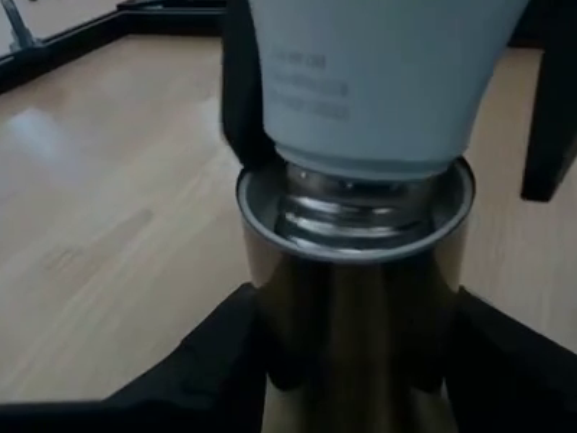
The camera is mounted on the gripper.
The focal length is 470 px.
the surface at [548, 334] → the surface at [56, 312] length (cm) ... 16.2
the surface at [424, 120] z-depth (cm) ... 6.2
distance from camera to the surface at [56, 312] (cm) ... 16.4
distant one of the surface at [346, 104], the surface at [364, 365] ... surface at [364, 365]
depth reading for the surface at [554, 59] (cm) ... 7.1
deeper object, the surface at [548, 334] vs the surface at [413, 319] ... surface at [548, 334]
